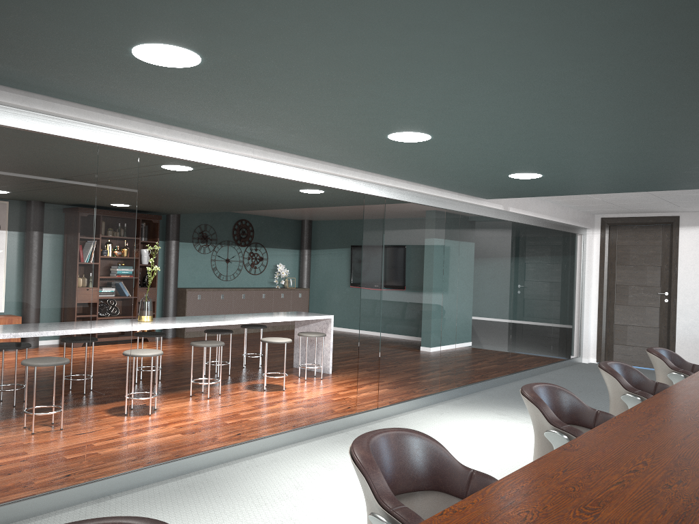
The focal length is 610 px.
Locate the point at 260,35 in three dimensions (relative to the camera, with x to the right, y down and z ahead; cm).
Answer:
(-30, -75, 201)

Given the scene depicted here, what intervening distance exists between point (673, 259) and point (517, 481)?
7754 mm

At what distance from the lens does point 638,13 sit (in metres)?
1.74

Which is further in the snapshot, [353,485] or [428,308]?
[428,308]

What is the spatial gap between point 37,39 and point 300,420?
3.61 meters

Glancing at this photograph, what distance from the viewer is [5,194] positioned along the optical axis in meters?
2.84

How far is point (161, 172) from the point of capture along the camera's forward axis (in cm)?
520

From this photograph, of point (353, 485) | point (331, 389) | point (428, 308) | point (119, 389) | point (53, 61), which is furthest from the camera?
point (331, 389)

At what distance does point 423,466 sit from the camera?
193 centimetres

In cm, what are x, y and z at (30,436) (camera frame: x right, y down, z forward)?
(-156, 85, 295)

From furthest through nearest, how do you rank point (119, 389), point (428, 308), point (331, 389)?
1. point (331, 389)
2. point (428, 308)
3. point (119, 389)

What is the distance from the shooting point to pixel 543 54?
6.83 ft

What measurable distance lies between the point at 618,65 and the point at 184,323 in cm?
445

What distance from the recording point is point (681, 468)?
1824 millimetres

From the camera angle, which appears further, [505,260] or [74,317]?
[505,260]

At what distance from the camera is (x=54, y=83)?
2651 mm

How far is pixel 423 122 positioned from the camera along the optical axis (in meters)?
3.10

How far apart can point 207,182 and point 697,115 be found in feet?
13.7

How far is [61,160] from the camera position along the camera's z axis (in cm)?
304

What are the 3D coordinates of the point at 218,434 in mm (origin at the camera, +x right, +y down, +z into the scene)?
(-971, 1281, 4498)

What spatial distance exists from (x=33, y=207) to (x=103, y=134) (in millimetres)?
531

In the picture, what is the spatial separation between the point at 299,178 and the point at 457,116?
1621 mm

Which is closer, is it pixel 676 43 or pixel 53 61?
pixel 676 43
